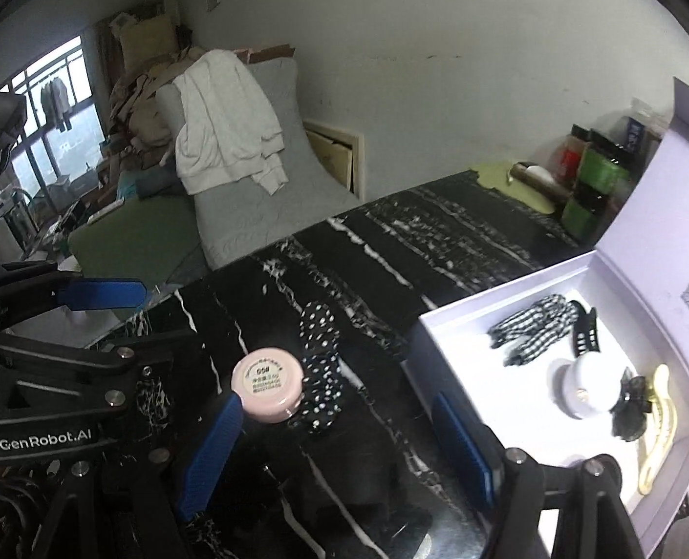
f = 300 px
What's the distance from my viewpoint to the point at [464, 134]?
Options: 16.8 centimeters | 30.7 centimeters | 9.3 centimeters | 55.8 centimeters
55.8 centimeters
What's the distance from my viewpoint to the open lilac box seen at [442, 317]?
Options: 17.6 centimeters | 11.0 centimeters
17.6 centimeters
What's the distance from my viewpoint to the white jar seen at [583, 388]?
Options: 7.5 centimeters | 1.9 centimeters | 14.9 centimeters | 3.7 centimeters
14.9 centimeters
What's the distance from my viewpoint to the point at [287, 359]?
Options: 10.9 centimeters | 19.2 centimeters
19.2 centimeters
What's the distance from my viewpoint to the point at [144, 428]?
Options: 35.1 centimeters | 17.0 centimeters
17.0 centimeters
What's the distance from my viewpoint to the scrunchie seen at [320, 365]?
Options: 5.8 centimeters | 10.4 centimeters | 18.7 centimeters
18.7 centimeters
